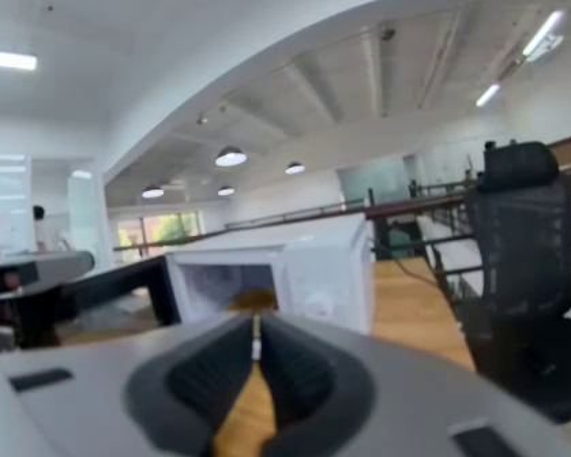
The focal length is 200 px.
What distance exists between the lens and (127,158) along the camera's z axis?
2.154 metres

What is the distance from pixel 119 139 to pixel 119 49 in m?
1.302

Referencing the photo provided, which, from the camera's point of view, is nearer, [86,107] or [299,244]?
[299,244]

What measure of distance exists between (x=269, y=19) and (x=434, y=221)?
5443 millimetres

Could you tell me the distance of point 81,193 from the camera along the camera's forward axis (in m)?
2.115

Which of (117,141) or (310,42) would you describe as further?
(117,141)

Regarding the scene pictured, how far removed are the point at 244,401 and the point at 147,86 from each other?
110.35 inches

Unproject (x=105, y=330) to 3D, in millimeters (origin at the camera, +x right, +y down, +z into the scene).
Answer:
(-327, 202, 279)

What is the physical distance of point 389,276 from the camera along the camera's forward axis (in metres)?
0.721

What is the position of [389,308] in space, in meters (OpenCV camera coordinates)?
(0.277, 0.214, 0.515)

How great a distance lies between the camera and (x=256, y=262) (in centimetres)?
34.1

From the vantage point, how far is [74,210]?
2.058 metres

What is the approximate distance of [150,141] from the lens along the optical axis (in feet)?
6.256

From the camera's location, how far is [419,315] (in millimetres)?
448

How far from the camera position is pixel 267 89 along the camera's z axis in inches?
148.52

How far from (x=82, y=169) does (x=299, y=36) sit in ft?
11.167

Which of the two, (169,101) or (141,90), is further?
(141,90)

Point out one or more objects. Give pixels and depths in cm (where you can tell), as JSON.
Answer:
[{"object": "microwave", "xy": [285, 272]}, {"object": "container", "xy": [251, 302], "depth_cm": 49.3}]
